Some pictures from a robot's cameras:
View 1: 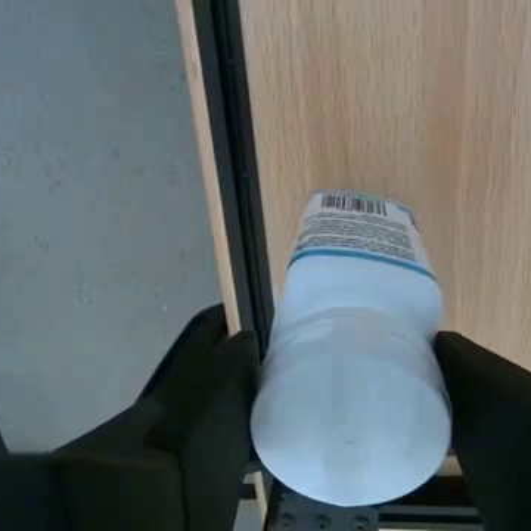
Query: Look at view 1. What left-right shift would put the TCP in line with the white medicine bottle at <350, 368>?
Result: 3 mm left
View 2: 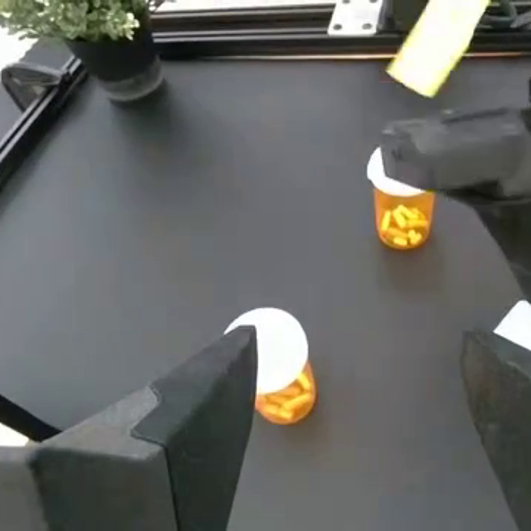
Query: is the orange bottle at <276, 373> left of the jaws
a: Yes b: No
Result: a
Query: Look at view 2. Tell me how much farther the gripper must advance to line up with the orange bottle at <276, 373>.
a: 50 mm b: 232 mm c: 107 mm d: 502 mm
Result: c
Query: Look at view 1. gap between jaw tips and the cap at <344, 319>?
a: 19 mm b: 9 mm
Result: a
